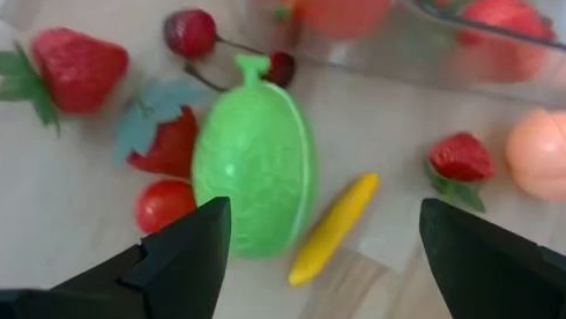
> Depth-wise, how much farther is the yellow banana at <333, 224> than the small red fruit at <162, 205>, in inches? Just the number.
1.3
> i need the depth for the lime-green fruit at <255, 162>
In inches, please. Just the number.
5.4
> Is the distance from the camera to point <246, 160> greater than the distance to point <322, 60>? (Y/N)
N.
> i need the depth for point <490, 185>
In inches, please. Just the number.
8.4
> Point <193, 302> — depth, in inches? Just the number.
3.1
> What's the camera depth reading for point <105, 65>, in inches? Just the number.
5.7
